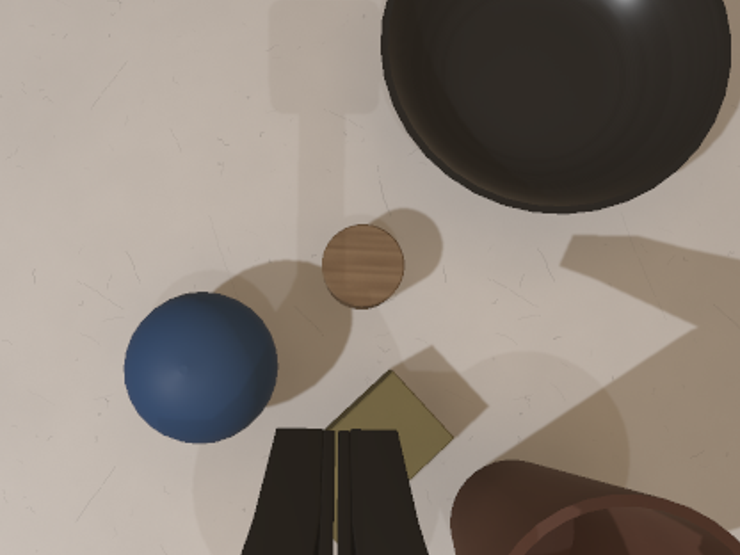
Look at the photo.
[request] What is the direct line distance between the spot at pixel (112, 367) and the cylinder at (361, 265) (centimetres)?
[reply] 11.6
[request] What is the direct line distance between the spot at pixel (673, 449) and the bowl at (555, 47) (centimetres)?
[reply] 17.7
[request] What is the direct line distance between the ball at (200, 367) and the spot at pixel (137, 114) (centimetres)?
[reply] 13.0
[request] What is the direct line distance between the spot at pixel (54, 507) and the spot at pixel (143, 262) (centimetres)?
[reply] 10.9
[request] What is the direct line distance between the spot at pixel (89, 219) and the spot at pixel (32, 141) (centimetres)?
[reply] 4.4
